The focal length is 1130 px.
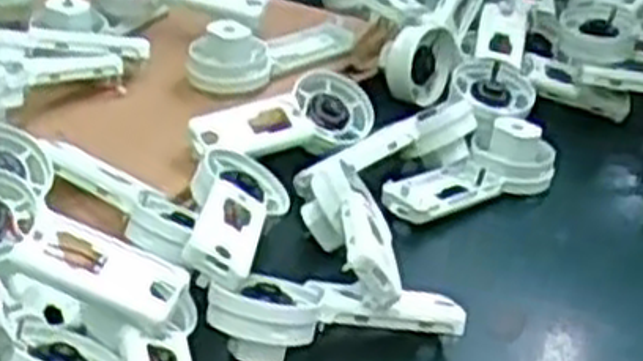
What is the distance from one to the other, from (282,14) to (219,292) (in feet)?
0.853

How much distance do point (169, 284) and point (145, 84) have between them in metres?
0.180

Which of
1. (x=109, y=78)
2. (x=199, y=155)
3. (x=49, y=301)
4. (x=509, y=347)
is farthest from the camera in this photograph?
(x=109, y=78)

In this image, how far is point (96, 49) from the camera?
520 millimetres

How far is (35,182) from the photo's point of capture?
0.431 metres

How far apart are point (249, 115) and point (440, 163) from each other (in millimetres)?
88

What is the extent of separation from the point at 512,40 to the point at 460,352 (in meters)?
0.199

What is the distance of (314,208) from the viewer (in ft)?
1.474

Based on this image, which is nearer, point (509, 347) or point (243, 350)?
point (243, 350)

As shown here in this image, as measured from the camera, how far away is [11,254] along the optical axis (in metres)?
0.365

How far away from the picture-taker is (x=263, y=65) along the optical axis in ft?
1.731

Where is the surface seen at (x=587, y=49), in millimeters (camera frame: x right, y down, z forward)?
(129, -64, 562)

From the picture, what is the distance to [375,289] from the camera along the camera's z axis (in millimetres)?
392

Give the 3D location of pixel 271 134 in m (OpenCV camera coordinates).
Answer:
(-0.021, -0.020, 0.489)

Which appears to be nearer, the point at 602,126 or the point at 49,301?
the point at 49,301

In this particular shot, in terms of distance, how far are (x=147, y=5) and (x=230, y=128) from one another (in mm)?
121

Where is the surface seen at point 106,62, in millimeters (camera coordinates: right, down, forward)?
(-99, -55, 519)

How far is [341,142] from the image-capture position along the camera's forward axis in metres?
0.507

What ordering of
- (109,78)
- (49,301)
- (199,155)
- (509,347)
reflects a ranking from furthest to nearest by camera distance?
(109,78) → (199,155) → (509,347) → (49,301)

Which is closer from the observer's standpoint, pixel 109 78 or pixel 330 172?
pixel 330 172

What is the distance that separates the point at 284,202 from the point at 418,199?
0.061 m

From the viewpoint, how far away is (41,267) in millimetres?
363

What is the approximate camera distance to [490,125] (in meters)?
0.516
